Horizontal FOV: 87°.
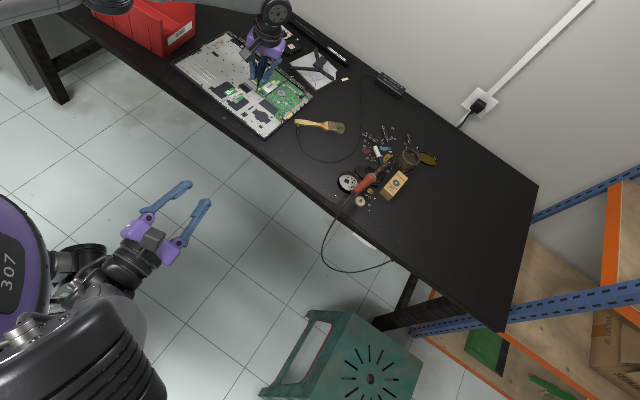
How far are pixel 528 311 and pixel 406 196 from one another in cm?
50.5

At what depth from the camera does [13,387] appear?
0.172 m

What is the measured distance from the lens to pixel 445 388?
1.544m

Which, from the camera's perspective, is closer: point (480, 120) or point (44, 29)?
point (480, 120)

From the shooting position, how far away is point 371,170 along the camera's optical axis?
39.09 inches

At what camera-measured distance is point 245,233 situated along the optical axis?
1.580 m

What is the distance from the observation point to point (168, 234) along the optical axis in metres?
1.474

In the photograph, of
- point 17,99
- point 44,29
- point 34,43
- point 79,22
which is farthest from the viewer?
point 17,99

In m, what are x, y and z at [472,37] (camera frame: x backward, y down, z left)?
(-0.988, -0.475, -0.446)

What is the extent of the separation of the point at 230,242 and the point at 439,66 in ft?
3.631

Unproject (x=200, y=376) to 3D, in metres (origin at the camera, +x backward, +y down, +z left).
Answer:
(-1.283, 0.671, 0.454)

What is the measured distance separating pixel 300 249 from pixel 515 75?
1.102 m

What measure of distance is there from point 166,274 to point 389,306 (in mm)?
1023

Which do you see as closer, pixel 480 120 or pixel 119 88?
pixel 480 120

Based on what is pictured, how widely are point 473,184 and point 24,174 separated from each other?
1.758 metres

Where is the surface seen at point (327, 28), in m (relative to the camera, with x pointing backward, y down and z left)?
(-1.206, -0.613, -0.027)

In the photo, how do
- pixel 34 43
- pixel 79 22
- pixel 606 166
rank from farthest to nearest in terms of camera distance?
pixel 34 43 > pixel 606 166 > pixel 79 22

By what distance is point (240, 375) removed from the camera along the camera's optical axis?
1324 mm

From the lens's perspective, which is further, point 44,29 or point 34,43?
point 44,29

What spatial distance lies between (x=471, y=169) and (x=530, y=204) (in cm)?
23.6

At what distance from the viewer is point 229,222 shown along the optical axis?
5.183 feet

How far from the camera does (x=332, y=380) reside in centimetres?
96.6

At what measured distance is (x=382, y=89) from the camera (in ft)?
3.821
